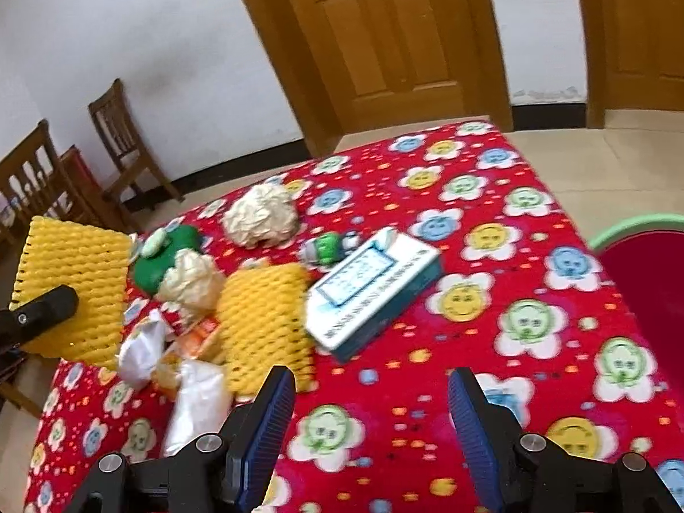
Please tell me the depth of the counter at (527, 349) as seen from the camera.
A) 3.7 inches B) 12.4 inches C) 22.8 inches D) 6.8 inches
D)
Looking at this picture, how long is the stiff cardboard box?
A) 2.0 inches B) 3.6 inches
B)
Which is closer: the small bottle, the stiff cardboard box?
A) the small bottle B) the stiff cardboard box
B)
